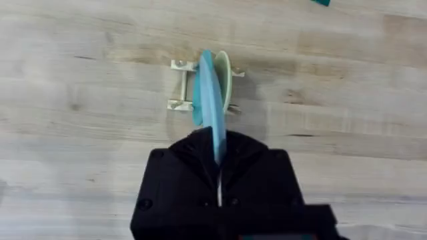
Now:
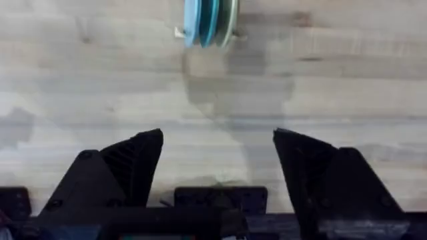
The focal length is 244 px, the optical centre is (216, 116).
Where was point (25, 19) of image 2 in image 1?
[14, 84]
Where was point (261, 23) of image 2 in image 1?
[254, 99]
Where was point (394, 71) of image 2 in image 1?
[385, 149]
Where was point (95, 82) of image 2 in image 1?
[79, 150]
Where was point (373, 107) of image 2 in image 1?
[366, 185]
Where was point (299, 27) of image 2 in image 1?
[291, 104]
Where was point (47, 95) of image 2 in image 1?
[24, 161]
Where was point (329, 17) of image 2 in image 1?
[319, 96]
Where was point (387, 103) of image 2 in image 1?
[381, 181]
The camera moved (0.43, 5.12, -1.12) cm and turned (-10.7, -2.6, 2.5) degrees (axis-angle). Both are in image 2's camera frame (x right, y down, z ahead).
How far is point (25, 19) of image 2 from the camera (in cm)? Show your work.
Match in image 1: (14, 84)
Lens distortion: small
Without the rotation = (14, 84) rotated by (10.7, 2.6, -2.5) degrees = (23, 47)
Parallax in y = 47 - 19 = 28 px
Pixels from centre = 47 - 116 = -69 px
Depth = (focal length * move down - pixels from centre * move ahead) / parallax = (244 * 5.12 - (-69) * (-1.12)) / 28 = (1249.28 - 77.28) / 28 = 1172 / 28 = 41.9 cm
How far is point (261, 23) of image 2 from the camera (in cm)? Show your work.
Match in image 1: (254, 99)
Lens distortion: small
Without the rotation = (254, 99) rotated by (10.7, 2.6, -2.5) degrees = (265, 50)
Parallax in y = 50 - 23 = 27 px
Pixels from centre = 50 - 116 = -66 px
Depth = (focal length * move down - pixels from centre * move ahead) / parallax = (244 * 5.12 - (-66) * (-1.12)) / 27 = (1249.28 - 73.92) / 27 = 1175.36 / 27 = 43.5 cm
